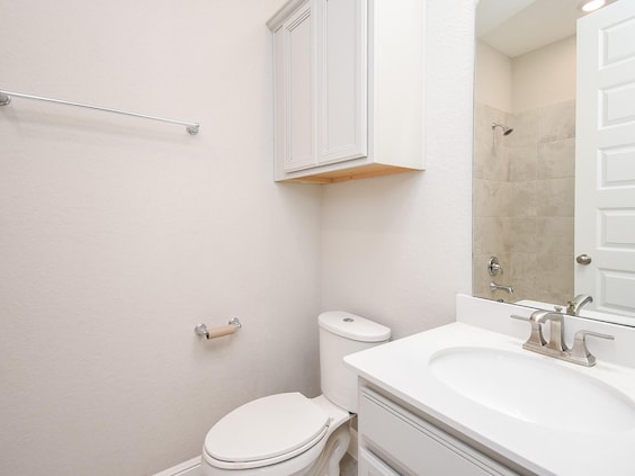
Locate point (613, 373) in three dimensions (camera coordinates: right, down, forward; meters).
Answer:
(0.73, 0.33, 0.79)

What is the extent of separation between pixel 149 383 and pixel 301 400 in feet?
2.15

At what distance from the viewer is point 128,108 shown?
1.26m

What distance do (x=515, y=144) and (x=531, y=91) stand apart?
0.16 meters

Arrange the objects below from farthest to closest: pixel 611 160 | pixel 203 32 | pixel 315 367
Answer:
1. pixel 315 367
2. pixel 203 32
3. pixel 611 160

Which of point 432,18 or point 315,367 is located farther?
point 315,367

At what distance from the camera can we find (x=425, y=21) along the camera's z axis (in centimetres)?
125

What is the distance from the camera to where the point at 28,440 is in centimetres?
110

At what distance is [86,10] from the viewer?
1.16 meters

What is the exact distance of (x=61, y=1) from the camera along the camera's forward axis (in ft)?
3.65

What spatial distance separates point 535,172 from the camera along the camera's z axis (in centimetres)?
103

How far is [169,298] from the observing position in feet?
4.49

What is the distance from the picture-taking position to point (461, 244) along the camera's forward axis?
1185mm

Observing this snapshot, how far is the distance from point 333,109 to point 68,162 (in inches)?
40.0

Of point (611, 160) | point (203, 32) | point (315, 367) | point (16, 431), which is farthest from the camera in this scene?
point (315, 367)

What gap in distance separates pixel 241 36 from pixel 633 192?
1.62 m

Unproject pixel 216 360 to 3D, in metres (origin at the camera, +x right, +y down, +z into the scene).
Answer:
(-0.49, 0.59, 1.51)

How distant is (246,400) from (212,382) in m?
0.23

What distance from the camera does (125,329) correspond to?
127 cm

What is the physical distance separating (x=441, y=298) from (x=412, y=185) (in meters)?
0.48

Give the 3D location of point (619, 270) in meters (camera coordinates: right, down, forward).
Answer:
(0.81, 0.09, 0.87)

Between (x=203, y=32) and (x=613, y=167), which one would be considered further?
(x=203, y=32)
